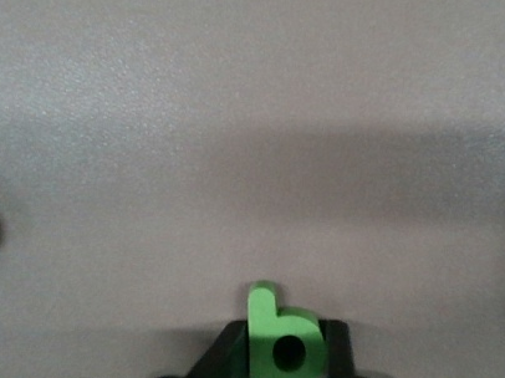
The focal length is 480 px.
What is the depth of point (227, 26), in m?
0.15
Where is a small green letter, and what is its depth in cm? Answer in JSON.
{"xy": [286, 338], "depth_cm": 15.6}
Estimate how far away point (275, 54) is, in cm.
14.8
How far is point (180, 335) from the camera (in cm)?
15.5
